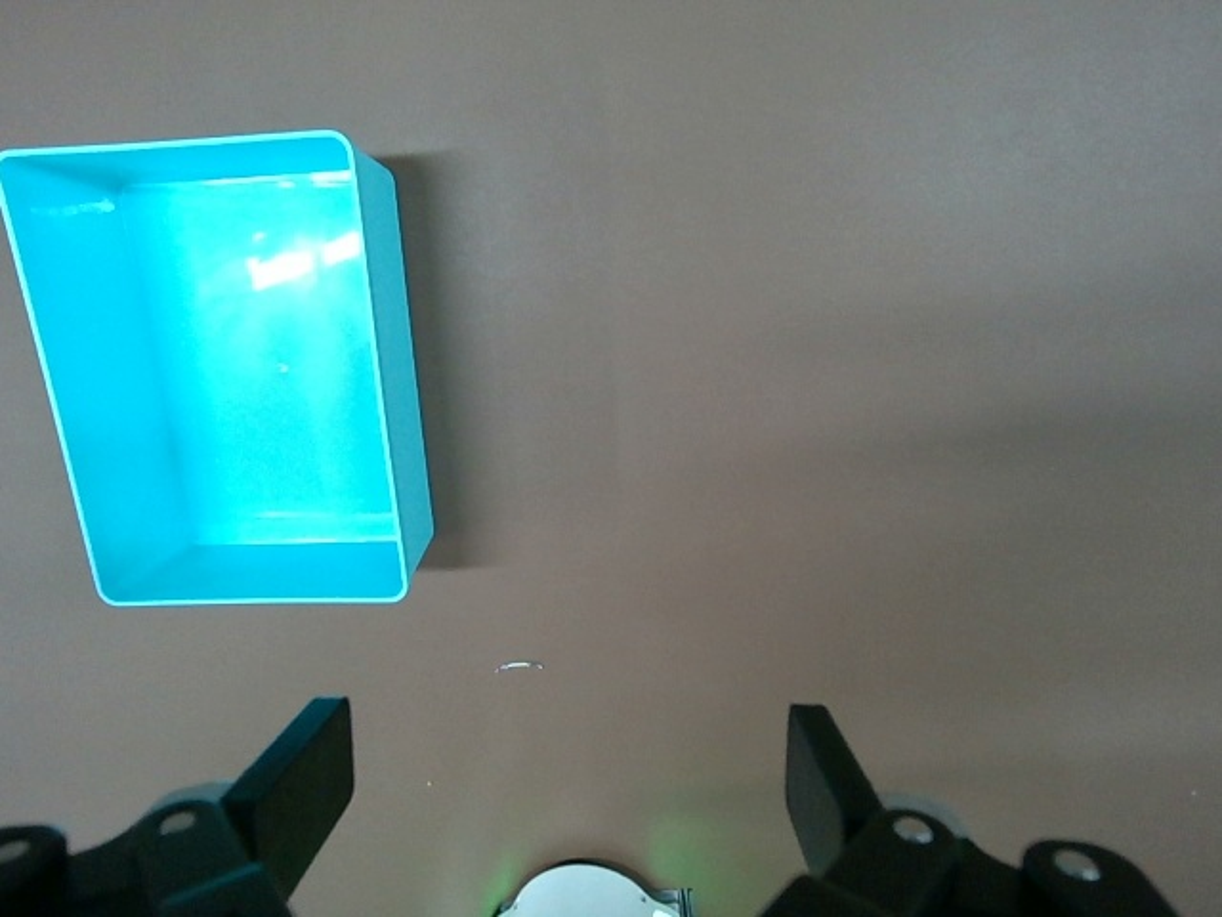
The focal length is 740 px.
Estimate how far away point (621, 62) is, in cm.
52.9
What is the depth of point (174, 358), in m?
0.605
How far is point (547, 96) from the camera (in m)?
0.537
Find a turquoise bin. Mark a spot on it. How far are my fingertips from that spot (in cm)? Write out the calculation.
Where the fingertips would meet: at (570, 746), depth ≈ 16.4 cm
Turquoise bin: at (214, 285), depth ≈ 58.7 cm
Ahead = object depth − fingertip depth = 58.7 − 16.4 = 42.3 cm
Right of the fingertips ≈ -31.1 cm
Down from the fingertips ≈ -20.7 cm
Total distance = √(ahead² + right² + down²) = √(42.3² + (-31.1)² + (-20.7)²) = 56.4 cm
